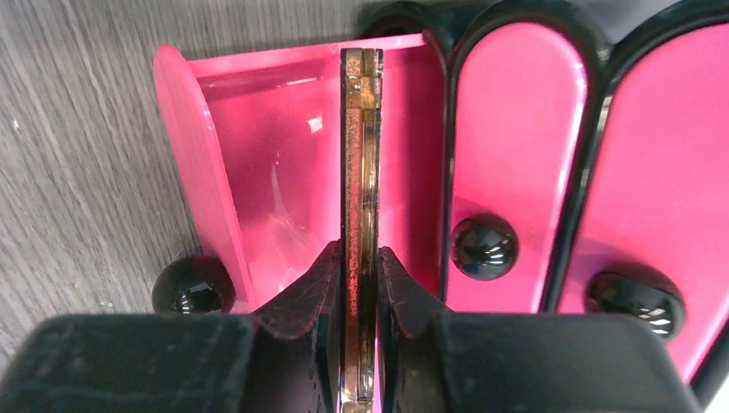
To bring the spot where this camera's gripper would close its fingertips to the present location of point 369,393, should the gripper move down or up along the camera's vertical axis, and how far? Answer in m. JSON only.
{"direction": "down", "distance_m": 0.043}

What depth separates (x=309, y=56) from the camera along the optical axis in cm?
13.2

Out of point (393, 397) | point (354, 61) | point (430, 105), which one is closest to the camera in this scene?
point (393, 397)

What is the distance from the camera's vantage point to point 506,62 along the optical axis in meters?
0.139

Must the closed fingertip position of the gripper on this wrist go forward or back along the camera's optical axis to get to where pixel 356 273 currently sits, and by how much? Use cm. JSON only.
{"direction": "back", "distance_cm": 3.7}

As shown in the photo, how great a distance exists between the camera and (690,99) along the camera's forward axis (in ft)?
0.353

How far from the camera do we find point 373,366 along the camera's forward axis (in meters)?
0.117

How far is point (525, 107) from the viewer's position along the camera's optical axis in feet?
0.462

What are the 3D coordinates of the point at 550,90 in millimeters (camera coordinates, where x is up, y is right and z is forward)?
(42, 66, 133)

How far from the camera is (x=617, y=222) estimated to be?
13.5 cm

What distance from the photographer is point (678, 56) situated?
4.17 inches

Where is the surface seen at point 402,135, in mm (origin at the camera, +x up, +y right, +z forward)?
(43, 21, 220)

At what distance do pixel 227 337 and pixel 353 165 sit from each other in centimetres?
7.9

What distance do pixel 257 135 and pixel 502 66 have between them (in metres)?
0.107

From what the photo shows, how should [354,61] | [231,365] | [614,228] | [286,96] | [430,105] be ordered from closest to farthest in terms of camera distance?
[231,365]
[354,61]
[614,228]
[286,96]
[430,105]

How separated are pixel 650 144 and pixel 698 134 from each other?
0.012 metres

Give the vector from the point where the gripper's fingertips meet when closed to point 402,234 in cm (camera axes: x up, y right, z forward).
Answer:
(-0.2, 2.8, 10.6)

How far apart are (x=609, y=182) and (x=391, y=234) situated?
0.455 feet

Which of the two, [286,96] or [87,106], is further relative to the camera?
[286,96]

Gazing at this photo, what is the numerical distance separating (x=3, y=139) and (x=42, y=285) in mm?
51

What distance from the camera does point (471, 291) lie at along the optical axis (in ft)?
0.655

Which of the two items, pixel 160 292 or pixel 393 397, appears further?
pixel 160 292

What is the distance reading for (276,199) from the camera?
18.4 cm

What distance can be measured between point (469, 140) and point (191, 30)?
12.0 centimetres

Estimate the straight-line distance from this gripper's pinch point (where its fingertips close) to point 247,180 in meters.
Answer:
0.064

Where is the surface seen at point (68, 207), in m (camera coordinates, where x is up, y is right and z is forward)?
(0.000, -0.104, 0.128)
